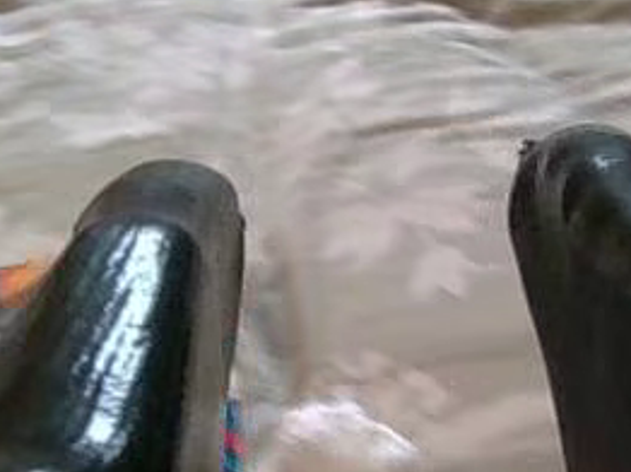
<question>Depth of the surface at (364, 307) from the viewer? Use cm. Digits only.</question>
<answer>35.3</answer>
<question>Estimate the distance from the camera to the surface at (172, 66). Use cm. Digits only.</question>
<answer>49.9</answer>
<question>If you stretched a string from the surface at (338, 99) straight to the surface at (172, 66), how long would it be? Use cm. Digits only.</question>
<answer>9.2</answer>
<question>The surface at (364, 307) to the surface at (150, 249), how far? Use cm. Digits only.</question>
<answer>28.2</answer>
